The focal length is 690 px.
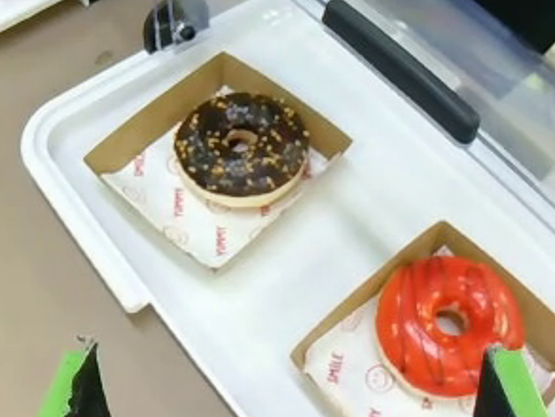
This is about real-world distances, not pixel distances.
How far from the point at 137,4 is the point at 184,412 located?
363mm

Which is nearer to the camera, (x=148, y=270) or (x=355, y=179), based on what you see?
(x=148, y=270)

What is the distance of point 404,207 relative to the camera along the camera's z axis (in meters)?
0.484

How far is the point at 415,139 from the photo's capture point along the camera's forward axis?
51.4cm

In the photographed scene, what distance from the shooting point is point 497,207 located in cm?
48.5

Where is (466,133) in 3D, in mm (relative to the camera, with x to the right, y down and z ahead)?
(78, -30, 272)

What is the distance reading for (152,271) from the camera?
44.8 centimetres

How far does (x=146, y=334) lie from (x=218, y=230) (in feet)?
0.286

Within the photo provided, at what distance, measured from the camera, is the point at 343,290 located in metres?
0.449

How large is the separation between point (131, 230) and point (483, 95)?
10.41 inches

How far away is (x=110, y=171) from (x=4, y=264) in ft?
0.333

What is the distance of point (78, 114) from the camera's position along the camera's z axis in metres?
0.493

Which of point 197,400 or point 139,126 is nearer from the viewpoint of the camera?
point 197,400

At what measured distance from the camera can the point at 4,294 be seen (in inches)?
17.34

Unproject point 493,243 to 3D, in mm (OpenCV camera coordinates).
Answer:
(154, 26, 471)

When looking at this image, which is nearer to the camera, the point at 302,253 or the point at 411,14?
the point at 411,14

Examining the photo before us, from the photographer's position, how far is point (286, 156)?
18.40 inches

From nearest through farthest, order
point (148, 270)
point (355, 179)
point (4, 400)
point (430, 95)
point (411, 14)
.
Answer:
point (430, 95) → point (411, 14) → point (4, 400) → point (148, 270) → point (355, 179)

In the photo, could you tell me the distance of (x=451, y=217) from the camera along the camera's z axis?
0.480 metres

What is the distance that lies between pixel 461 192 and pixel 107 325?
0.268 m

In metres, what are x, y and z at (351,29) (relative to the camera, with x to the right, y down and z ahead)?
(0.034, -0.081, 0.301)

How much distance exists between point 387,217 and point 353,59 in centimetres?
15.0

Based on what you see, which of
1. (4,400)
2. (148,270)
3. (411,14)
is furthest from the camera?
(148,270)
